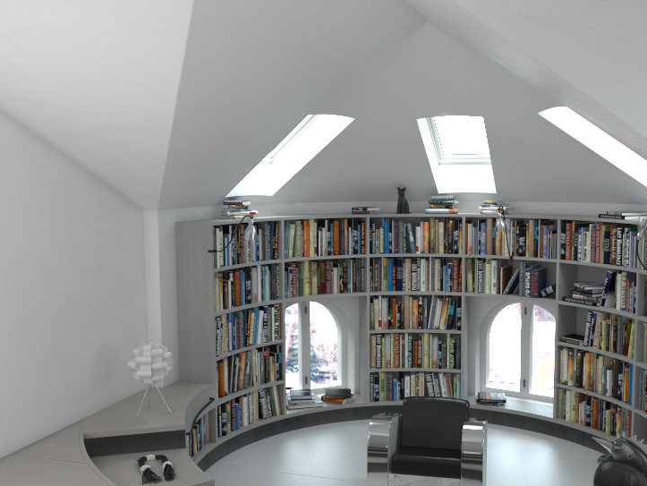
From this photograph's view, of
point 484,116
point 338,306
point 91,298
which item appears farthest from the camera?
point 338,306

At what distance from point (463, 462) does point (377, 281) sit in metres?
2.68

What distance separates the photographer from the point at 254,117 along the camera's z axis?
5633 millimetres

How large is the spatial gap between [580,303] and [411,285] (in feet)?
5.56

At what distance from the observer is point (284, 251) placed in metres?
7.40

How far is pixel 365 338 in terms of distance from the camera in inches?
311

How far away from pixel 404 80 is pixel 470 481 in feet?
10.3

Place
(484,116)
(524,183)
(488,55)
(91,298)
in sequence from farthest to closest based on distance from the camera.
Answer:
(524,183), (484,116), (91,298), (488,55)

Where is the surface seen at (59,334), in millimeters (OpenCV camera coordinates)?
(-1826, 632, 5494)

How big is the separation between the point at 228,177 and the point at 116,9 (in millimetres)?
3085

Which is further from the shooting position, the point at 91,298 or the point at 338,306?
the point at 338,306

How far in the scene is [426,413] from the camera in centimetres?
608

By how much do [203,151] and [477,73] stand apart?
2.21m

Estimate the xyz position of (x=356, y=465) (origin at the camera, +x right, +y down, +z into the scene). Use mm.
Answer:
(279, 1879, 6656)

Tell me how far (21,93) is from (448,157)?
435cm

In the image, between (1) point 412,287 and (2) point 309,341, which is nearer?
(1) point 412,287

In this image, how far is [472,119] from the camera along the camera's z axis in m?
20.5

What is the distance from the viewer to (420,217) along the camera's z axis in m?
8.08

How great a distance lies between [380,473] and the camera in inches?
223

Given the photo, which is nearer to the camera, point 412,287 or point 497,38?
point 497,38

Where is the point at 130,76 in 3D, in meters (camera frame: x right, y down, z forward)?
(-1.04, -0.90, 4.31)

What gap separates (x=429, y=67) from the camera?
6.28 metres

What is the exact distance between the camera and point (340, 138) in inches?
275
